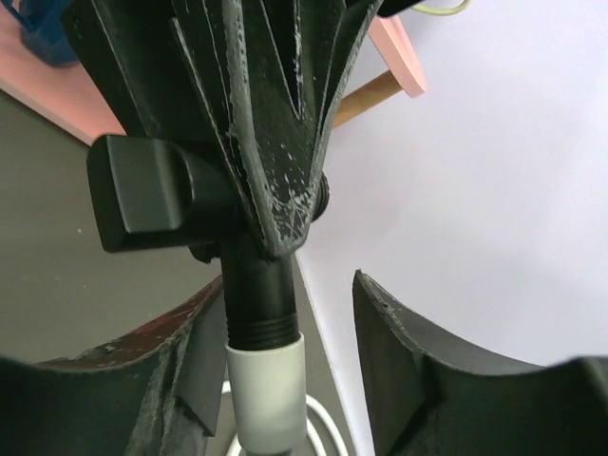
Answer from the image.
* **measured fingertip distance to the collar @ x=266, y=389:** 56 mm
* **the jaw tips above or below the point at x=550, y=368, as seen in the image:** above
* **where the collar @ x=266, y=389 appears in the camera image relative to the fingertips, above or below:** below
